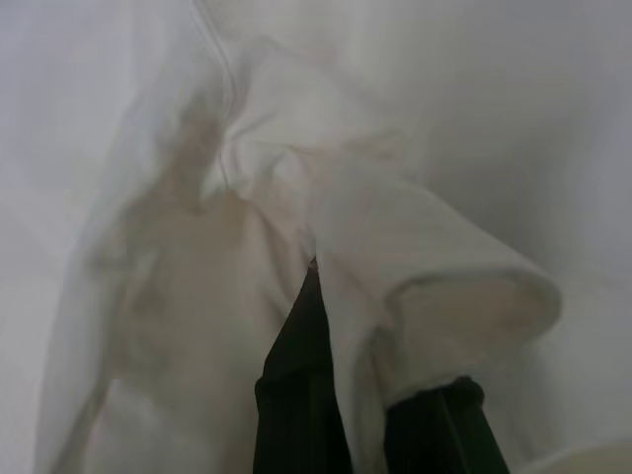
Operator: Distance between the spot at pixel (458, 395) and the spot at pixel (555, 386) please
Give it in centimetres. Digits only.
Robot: 11.9
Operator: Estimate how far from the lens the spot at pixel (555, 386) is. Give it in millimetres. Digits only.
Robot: 152
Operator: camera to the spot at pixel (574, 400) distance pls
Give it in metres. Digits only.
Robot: 0.150
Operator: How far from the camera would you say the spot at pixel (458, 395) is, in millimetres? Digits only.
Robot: 63
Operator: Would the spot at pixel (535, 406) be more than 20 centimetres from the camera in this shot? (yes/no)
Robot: No.
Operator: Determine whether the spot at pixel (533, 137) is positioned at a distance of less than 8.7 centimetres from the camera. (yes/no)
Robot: No.
